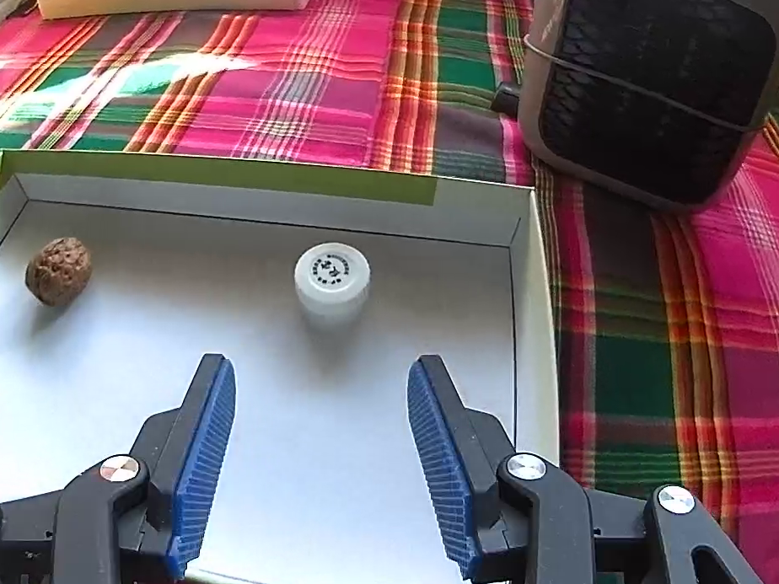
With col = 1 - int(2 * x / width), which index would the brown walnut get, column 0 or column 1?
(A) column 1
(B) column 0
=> (A)
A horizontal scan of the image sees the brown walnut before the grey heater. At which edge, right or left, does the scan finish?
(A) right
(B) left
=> (A)
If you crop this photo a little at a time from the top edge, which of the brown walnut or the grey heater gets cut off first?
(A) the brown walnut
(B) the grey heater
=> (B)
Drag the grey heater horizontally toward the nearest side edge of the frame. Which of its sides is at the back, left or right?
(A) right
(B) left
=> (B)
